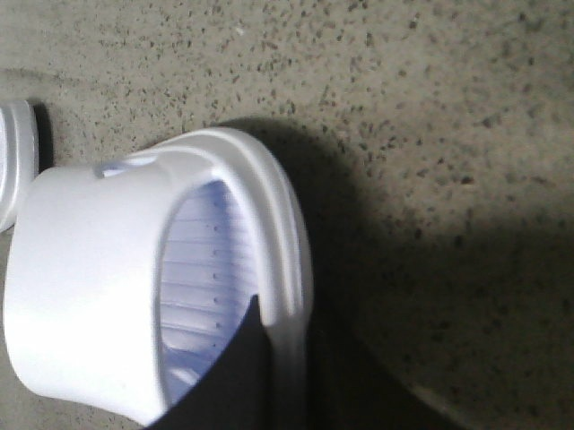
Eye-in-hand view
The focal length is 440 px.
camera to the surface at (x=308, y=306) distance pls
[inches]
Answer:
4 in.
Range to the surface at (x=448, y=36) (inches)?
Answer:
4 in.
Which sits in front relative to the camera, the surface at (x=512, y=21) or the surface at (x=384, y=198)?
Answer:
The surface at (x=512, y=21).
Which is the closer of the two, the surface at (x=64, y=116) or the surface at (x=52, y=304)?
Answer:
The surface at (x=52, y=304).
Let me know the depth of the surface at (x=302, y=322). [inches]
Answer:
4 in.
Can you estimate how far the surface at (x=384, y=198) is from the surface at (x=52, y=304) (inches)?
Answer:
4 in.
